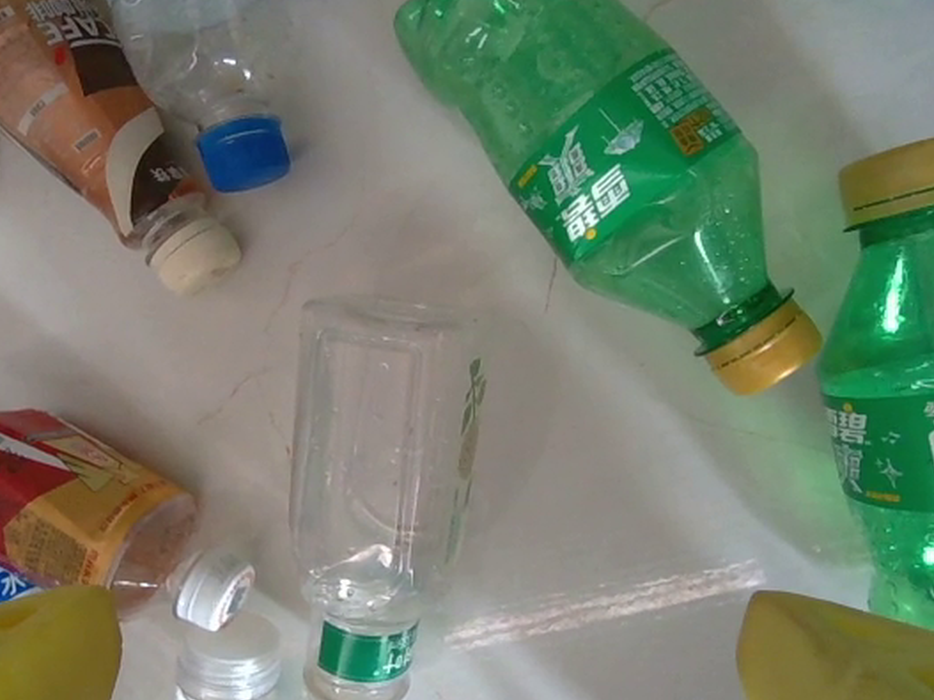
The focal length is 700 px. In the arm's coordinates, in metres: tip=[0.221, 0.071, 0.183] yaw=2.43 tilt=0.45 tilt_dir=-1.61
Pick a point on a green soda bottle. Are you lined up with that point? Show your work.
Green soda bottle: at (619, 153)
Going straight down, the gripper lands at: (562, 415)
Offset right in the picture ≈ 0.019 m
Offset up in the picture ≈ 0.081 m
Picture right, in the arm's axes = (cos(yaw), sin(yaw)) = (cos(2.43), sin(2.43)) = (-0.757, 0.653)
Picture up, in the arm's axes = (-sin(yaw), cos(yaw)) = (-0.653, -0.757)
Move = offset right * picture right + offset up * picture up = 0.019 * (-0.757, 0.653) + 0.081 * (-0.653, -0.757) = (-0.067, -0.049) m
Target = tip + move = (0.221, 0.071) + (-0.067, -0.049) = (0.154, 0.022) m
Distance to move = sqrt((-0.067)^2 + (-0.049)^2) = 0.083 m
Lined up (within 0.02 m)? 0.083 >= 0.02, so no
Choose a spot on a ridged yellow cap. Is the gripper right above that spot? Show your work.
Ridged yellow cap: at (922, 174)
Going straight down, the gripper lands at: (562, 415)
Offset right in the picture ≈ 0.095 m
Offset up in the picture ≈ 0.075 m
Picture right, in the arm's axes = (cos(yaw), sin(yaw)) = (cos(2.43), sin(2.43)) = (-0.757, 0.653)
Picture up, in the arm's axes = (-sin(yaw), cos(yaw)) = (-0.653, -0.757)
Move = offset right * picture right + offset up * picture up = 0.095 * (-0.757, 0.653) + 0.075 * (-0.653, -0.757) = (-0.121, 0.005) m
Target = tip + move = (0.221, 0.071) + (-0.121, 0.005) = (0.100, 0.076) m
Distance to move = sqrt((-0.121)^2 + 0.005^2) = 0.121 m
Lined up (within 0.02 m)? 0.121 >= 0.02, so no
